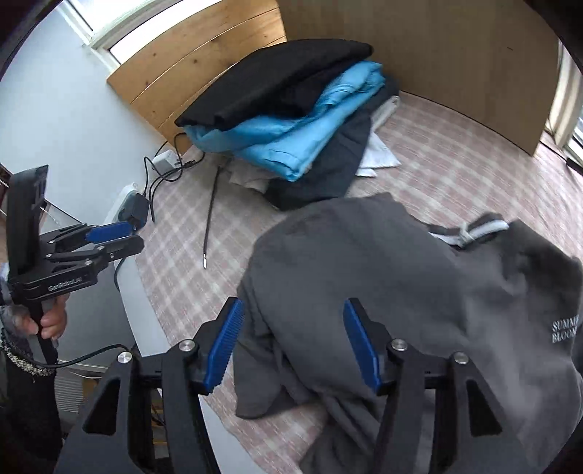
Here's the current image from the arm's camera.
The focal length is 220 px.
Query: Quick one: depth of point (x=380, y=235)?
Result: Looks like 20.1 centimeters.
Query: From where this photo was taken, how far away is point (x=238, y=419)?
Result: It's about 18.9 centimeters away.
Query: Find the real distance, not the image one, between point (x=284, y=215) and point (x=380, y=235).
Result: Around 11.5 centimeters, point to point.
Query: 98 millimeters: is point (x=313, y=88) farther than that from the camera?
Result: Yes.
